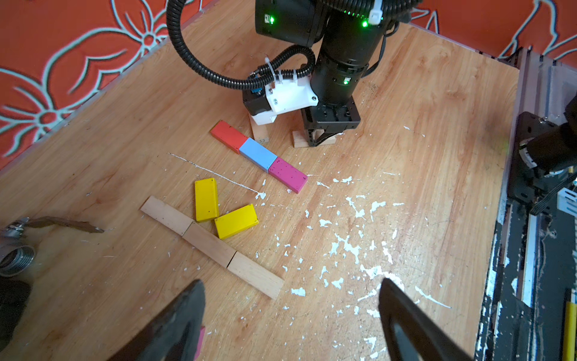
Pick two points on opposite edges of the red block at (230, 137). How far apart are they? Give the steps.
Physical size ≈ 6.1 cm
Opposite edges: (214, 126), (242, 145)
Apparent size = √((242 − 214)² + (145 − 126)²) = 34 px
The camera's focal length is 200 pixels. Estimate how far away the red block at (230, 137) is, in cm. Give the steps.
Depth = focal length × physical size / apparent size = 200 × 6.1 / 34 = 35.9 cm
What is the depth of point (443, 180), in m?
0.351
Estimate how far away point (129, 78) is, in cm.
39.6
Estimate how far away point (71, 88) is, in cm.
36.3
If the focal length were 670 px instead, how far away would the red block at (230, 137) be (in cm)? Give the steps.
Depth = focal length × physical size / apparent size = 670 × 6.1 / 34 = 120.2 cm
